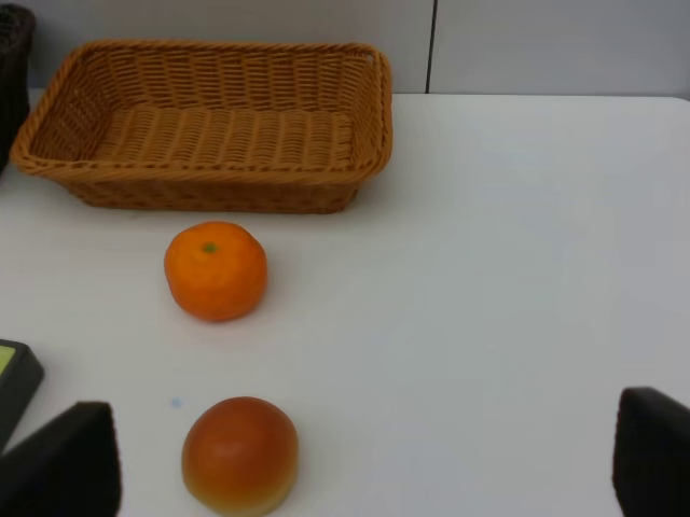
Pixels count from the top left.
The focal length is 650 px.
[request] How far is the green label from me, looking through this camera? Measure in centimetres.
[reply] 41.8
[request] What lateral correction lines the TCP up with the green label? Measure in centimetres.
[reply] left by 21.0
